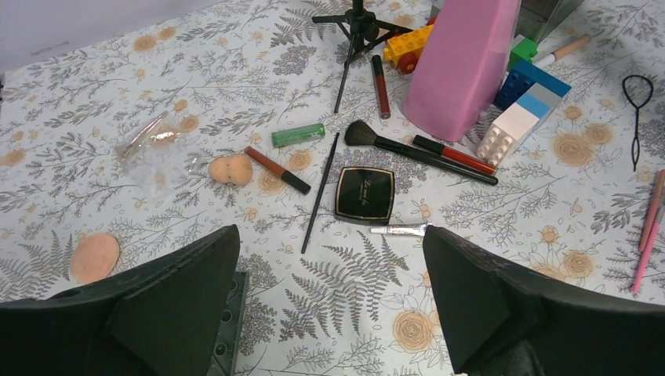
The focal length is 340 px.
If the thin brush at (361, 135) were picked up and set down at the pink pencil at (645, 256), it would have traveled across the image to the right.
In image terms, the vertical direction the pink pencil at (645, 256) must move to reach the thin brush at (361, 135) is up.
